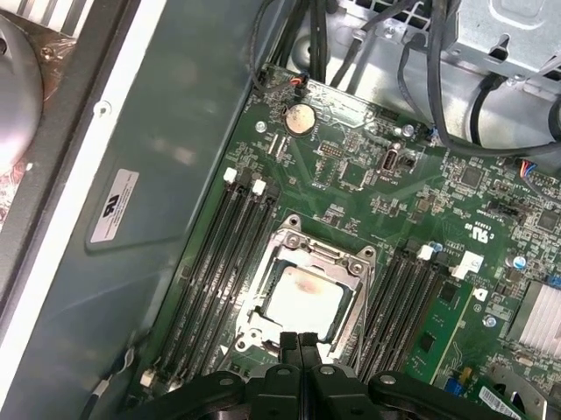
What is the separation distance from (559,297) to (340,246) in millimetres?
144

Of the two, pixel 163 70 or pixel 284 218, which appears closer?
pixel 163 70

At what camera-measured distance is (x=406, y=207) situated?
0.24 meters

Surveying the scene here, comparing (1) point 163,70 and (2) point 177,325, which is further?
(2) point 177,325

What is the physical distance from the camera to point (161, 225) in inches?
7.54

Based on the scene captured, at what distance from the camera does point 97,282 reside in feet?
0.48

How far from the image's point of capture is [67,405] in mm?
172

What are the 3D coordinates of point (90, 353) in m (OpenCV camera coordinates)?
(-0.094, 0.070, 0.173)

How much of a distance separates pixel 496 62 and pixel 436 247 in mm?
113

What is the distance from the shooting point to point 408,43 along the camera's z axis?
249 millimetres

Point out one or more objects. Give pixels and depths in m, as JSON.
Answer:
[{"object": "cpu cover", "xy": [323, 254], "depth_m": 0.234}]

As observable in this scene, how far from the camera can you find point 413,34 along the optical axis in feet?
0.81

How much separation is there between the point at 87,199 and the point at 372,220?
18.3 cm

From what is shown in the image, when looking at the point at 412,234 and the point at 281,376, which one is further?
the point at 412,234

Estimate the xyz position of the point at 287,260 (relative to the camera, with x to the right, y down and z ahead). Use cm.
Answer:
(0.6, 3.1, 23.5)

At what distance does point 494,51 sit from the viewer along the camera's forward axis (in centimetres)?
16.0

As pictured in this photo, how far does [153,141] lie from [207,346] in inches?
6.15

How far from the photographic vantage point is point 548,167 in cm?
24.2
